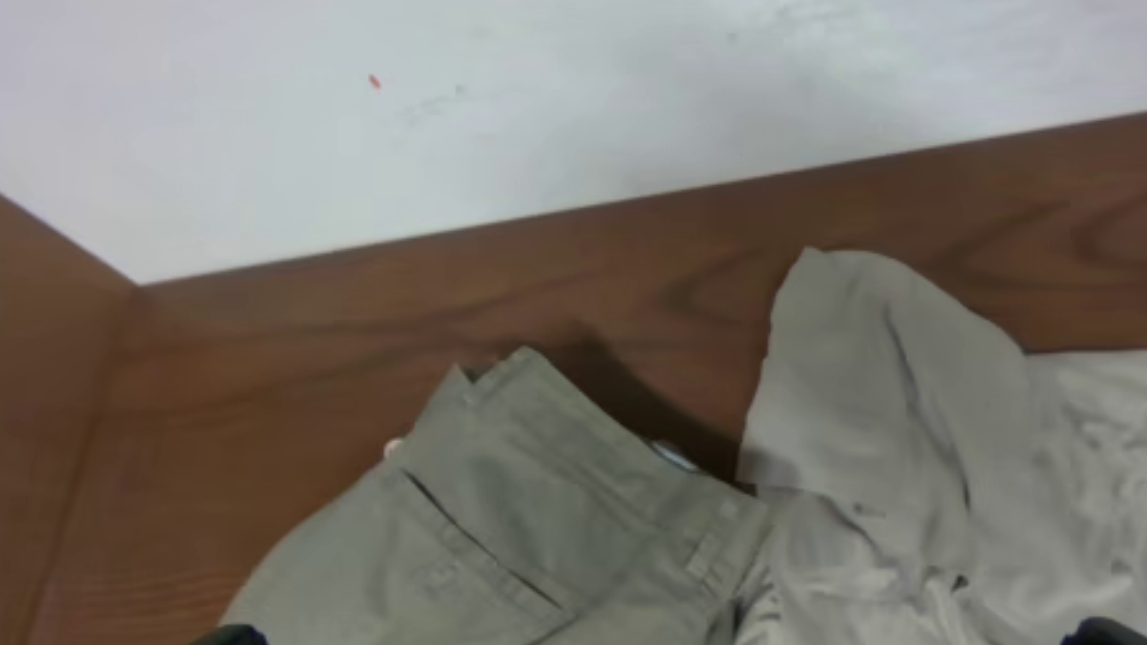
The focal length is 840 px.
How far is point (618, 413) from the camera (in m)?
0.603
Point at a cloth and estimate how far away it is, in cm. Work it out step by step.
Position in the image: (487, 605)
Edge pixels: (241, 591), (730, 591)
Apparent size = 730 − 241 = 489 px
True size ≈ 27.3 cm
Depth = focal length × true size / apparent size = 840 × 27.3 / 489 = 46.9 cm
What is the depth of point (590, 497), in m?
0.467
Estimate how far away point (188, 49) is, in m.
0.544
